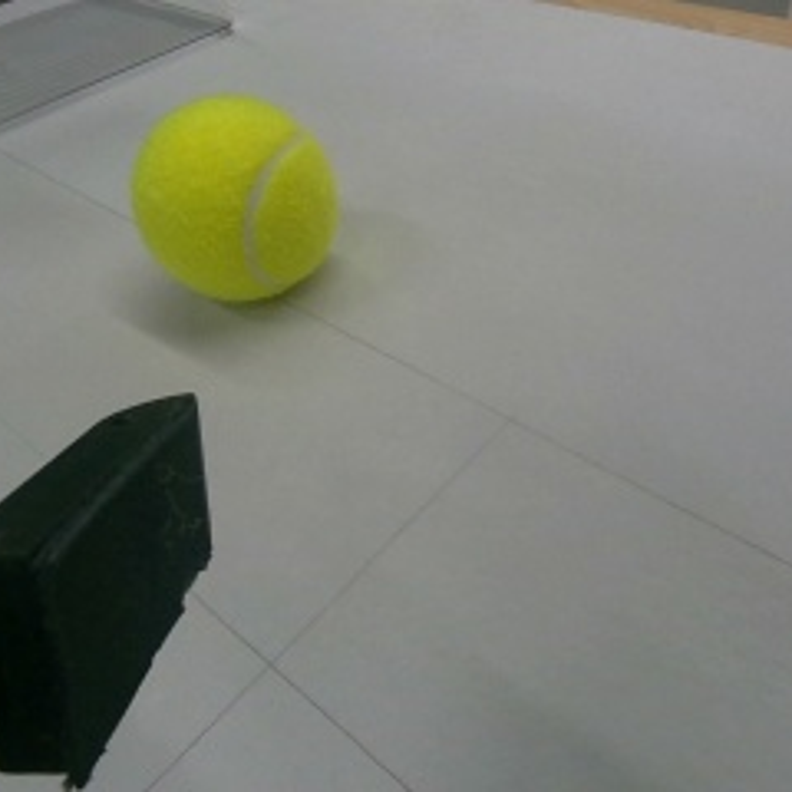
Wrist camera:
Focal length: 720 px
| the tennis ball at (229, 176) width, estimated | 6 cm |
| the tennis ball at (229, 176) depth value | 21 cm |
